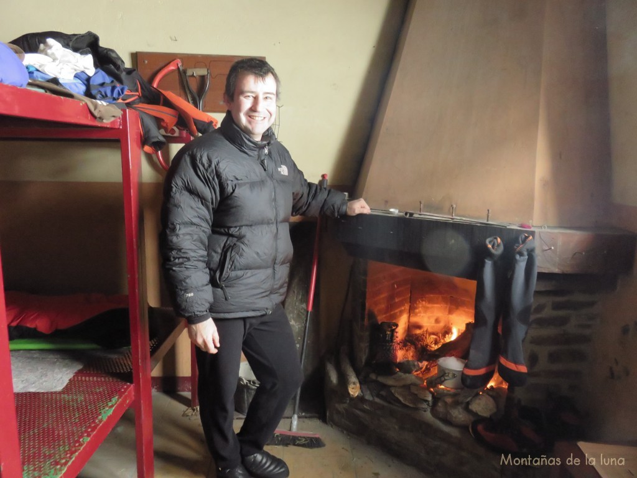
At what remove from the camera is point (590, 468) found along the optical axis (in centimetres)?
134

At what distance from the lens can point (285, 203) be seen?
1.59m

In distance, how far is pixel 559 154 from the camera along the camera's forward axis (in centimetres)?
164

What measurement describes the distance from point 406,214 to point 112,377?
1.28m

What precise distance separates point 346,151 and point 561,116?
102 centimetres

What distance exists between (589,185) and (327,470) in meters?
1.62

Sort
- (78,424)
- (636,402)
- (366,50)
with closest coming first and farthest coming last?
1. (78,424)
2. (636,402)
3. (366,50)

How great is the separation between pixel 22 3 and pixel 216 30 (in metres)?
0.90

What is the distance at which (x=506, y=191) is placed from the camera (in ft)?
5.49

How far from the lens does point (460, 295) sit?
2.15m

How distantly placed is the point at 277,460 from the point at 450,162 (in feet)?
4.83

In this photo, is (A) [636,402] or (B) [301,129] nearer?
(A) [636,402]

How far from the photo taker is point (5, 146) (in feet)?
7.04

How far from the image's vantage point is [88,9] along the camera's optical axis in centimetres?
202

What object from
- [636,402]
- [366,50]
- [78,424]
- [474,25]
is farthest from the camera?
[366,50]

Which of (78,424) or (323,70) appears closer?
(78,424)

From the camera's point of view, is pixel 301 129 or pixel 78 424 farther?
pixel 301 129

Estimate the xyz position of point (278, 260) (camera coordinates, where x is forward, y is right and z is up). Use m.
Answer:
(1.57, -0.15, -0.08)

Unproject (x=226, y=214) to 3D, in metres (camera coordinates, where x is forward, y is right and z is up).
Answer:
(1.44, -0.32, 0.08)

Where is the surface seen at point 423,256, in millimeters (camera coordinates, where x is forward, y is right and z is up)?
(1773, 442, -72)

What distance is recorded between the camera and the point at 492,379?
75.7 inches

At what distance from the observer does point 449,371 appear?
1979 mm

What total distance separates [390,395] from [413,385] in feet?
0.39
